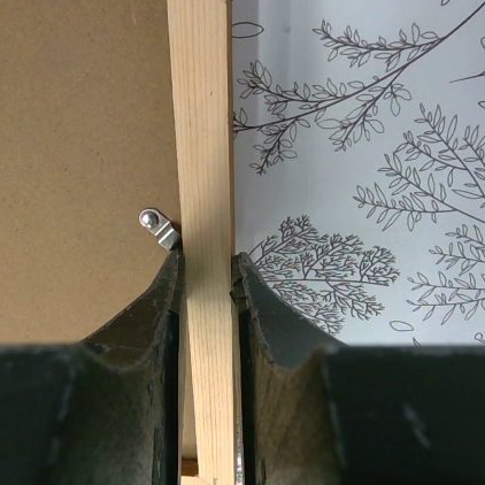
For alignment with the small metal clip, what lateral step should the arm take? Roughly is fine.
left 19 mm
Relative to the hand, does the brown backing board located at (13, 133) fall on the left or right?
left
Determine the axial distance between the fingertips and the brown backing board located at (13, 133). Roughly is fine.
29 mm
How far is the small metal clip beyond where the jaws currently end, along the gripper axis? Roughly is fine.
12 mm
